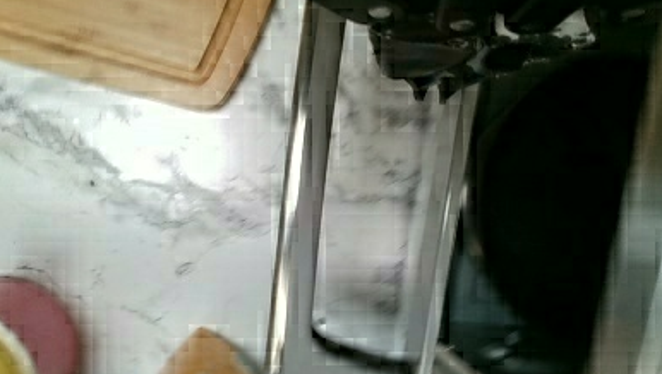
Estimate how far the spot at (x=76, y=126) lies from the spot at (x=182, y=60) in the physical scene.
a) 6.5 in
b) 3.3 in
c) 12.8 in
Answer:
b
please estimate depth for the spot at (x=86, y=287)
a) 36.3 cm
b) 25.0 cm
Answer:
a
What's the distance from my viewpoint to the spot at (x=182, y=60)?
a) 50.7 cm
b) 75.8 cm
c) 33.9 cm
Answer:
c
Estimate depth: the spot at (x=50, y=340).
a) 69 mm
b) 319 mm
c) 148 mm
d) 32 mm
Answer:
b
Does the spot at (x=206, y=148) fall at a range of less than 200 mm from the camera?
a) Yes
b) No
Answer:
b
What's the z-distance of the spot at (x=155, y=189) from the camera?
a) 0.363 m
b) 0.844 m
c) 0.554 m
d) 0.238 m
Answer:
a
